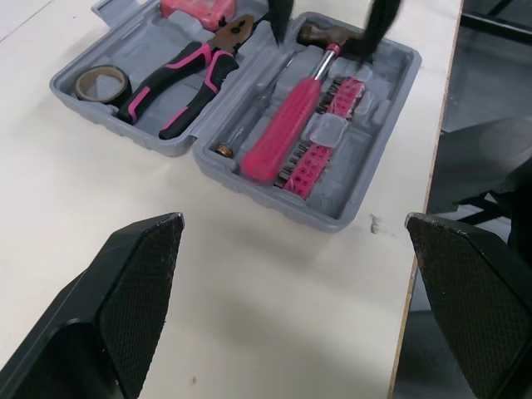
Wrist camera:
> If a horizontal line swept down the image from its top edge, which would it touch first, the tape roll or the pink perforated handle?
The tape roll
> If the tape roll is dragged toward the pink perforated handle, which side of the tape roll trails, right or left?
Left
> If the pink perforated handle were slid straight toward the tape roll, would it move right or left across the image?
Left
